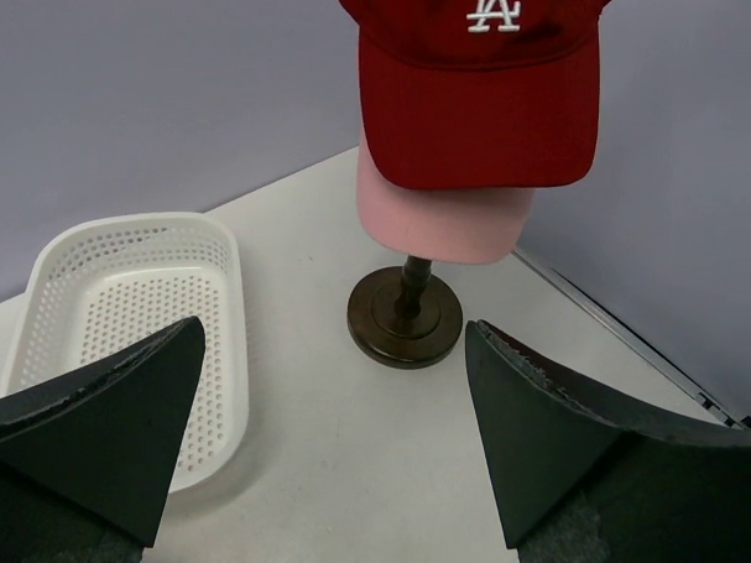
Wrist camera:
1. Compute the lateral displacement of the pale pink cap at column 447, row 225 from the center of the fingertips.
Measured sideways from the fingers, the position of the pale pink cap at column 447, row 225 is 6.7 cm right.
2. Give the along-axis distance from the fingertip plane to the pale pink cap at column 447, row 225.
Only counting the approach direction, the pale pink cap at column 447, row 225 is forward of the fingertip plane by 15.4 cm.
